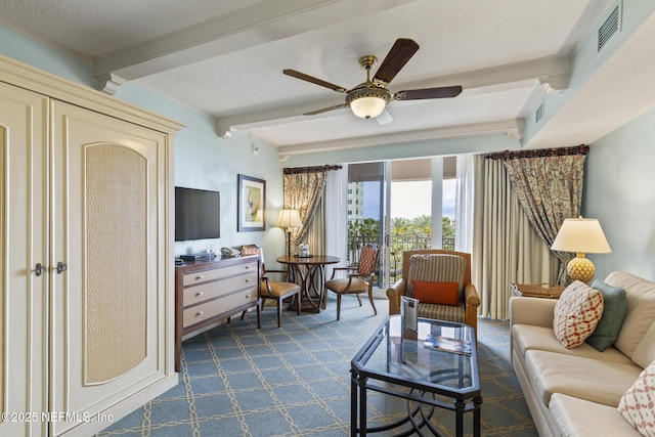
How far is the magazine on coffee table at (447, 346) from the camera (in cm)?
211.7
